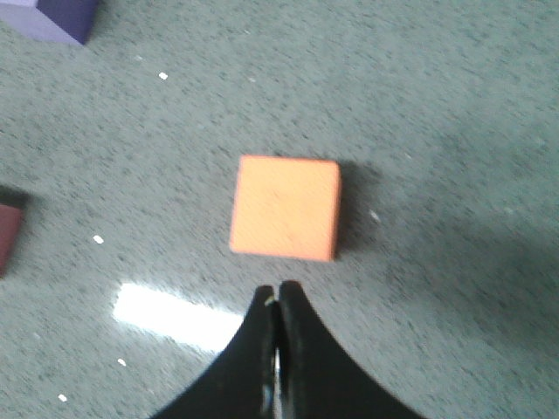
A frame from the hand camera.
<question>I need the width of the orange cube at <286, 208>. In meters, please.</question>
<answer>0.063 m</answer>
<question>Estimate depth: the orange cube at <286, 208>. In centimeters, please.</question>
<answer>25.3 cm</answer>
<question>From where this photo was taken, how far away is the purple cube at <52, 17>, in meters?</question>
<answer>0.329 m</answer>
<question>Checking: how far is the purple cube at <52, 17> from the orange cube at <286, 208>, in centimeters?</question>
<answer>23.8 cm</answer>
